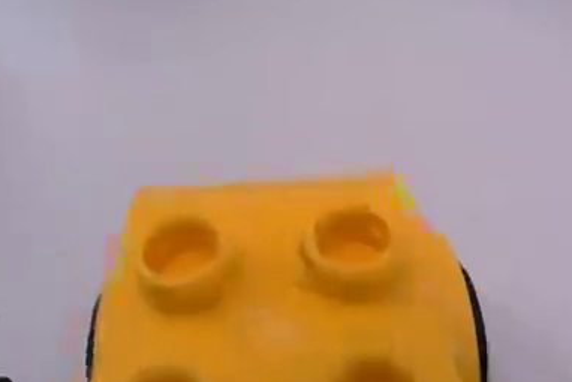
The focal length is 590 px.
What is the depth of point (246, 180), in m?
0.149
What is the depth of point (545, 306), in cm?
12.0
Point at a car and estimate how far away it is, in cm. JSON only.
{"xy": [273, 337], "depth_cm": 7.2}
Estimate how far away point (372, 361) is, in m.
0.070
